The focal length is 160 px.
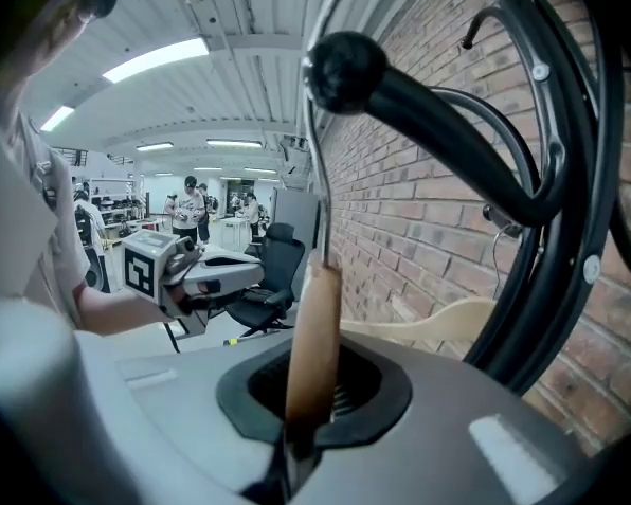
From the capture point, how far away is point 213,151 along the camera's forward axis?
3.339 meters

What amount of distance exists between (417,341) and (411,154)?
21.12 inches

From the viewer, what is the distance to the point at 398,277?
45.2 cm

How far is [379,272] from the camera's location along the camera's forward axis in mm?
561

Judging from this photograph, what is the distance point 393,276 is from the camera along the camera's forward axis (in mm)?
478

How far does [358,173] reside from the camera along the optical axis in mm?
809

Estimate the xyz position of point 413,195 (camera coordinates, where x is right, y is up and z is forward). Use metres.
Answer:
(0.281, 0.165, 0.400)

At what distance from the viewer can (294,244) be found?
1.400m

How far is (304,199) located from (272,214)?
1.309 ft

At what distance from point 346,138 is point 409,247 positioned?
1050 mm

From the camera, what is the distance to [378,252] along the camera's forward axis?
58.2 centimetres

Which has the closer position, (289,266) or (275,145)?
(289,266)

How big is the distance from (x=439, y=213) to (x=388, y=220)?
22.1cm

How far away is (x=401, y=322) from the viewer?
412 millimetres

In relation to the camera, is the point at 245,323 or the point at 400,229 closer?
the point at 400,229

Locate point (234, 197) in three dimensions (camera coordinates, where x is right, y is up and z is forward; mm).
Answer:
(-2160, 1458, 3885)

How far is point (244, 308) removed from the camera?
1227 mm

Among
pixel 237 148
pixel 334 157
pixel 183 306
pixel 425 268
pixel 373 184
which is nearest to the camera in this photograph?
pixel 183 306

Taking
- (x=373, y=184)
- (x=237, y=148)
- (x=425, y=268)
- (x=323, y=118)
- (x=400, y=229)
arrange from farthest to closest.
(x=237, y=148), (x=323, y=118), (x=373, y=184), (x=400, y=229), (x=425, y=268)

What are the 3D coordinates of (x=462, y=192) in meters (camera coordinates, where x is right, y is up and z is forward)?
(0.304, 0.125, 0.247)

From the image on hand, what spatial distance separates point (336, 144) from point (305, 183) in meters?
2.032

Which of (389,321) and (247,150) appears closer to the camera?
(389,321)

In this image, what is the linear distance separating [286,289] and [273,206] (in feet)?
3.060
